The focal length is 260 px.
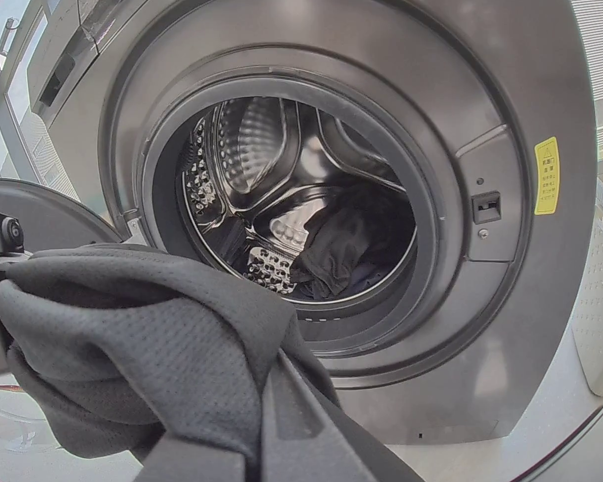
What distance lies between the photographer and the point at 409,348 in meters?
0.275

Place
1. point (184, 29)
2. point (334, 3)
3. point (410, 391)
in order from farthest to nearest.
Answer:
1. point (410, 391)
2. point (184, 29)
3. point (334, 3)

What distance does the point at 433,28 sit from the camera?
11.9 cm

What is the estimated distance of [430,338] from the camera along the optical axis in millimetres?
259

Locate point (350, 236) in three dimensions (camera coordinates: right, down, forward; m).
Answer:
(0.067, -0.005, 0.359)

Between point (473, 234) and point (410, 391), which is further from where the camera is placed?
point (410, 391)

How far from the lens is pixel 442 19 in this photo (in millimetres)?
115

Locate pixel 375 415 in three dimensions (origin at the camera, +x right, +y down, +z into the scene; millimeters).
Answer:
(124, 272, 368)

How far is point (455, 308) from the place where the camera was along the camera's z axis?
0.756ft

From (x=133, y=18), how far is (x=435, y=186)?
0.942 ft

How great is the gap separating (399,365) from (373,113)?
275 millimetres

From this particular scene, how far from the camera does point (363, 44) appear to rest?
0.452 feet

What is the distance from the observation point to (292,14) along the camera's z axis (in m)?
0.133

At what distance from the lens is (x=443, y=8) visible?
0.110 metres

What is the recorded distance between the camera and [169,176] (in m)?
0.268

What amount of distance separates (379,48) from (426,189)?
0.101 metres

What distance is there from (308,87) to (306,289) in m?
0.300

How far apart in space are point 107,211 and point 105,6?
26.8 cm

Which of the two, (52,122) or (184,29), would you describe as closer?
(184,29)

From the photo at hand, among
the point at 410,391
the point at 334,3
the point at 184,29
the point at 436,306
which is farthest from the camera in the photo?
the point at 410,391

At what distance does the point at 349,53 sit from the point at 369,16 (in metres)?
0.028

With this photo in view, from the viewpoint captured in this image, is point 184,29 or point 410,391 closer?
point 184,29

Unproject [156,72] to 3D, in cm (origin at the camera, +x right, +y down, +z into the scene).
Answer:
(-12.7, -15.2, 17.6)
